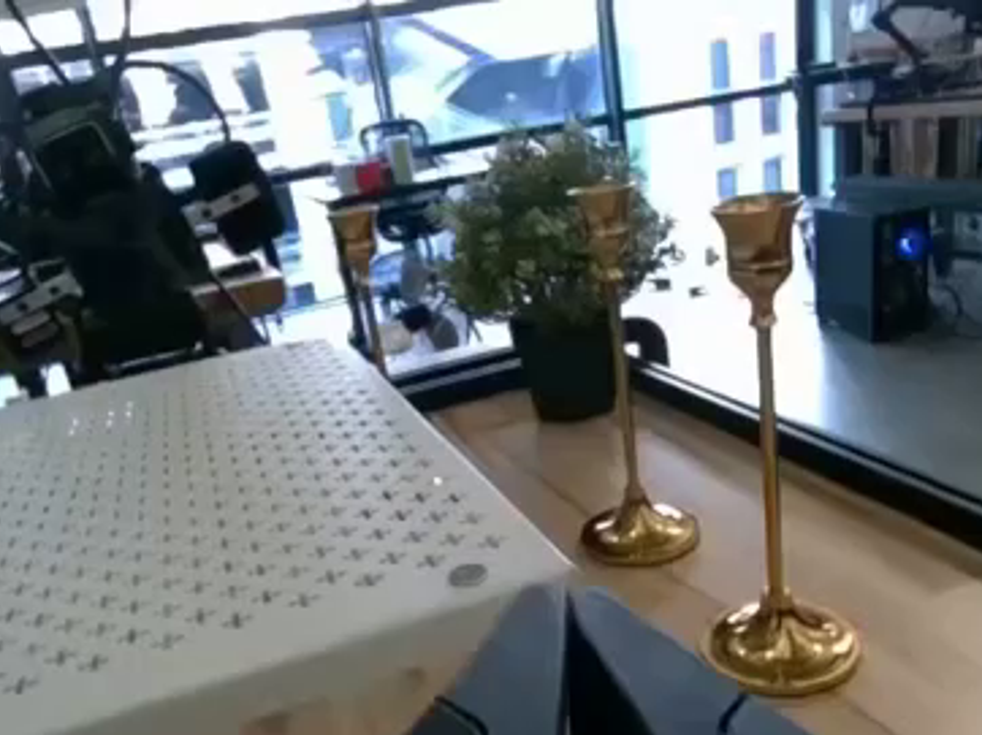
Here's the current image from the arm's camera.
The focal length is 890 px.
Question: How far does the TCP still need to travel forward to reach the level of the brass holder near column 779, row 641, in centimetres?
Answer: The axial distance from the jaws to the brass holder near column 779, row 641 is 23.4 centimetres.

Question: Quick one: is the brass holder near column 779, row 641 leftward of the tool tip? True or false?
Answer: false

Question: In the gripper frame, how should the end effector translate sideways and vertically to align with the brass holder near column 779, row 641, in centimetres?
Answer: To center the brass holder near column 779, row 641 on the tool axis, the gripper moves 10.9 centimetres right and 13.6 centimetres down.

